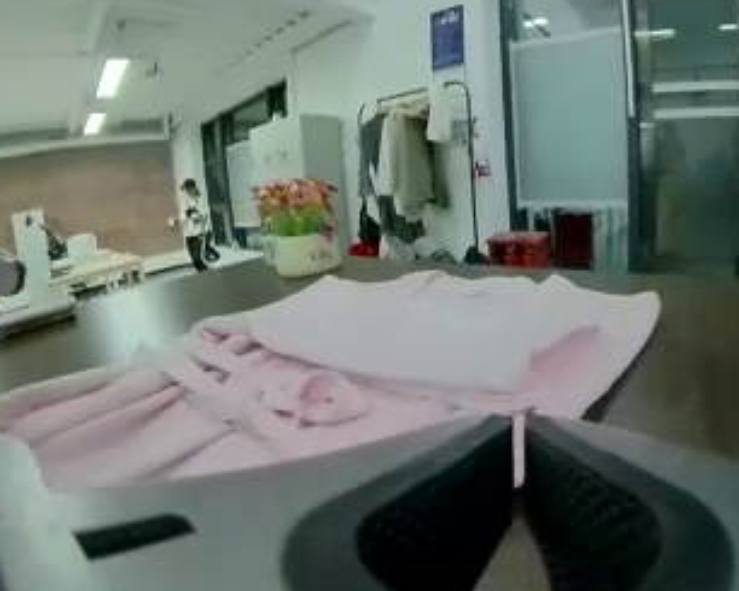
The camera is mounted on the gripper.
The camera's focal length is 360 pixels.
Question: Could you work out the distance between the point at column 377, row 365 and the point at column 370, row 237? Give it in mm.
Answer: Close to 2674 mm.

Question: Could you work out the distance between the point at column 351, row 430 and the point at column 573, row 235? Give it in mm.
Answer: Close to 2599 mm.

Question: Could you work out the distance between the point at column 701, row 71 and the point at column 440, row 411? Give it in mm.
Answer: Close to 2484 mm.

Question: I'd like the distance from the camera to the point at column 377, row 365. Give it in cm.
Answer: 31 cm, roughly.

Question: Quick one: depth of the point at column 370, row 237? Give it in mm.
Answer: That's 2935 mm.

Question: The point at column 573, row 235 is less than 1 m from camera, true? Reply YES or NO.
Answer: NO

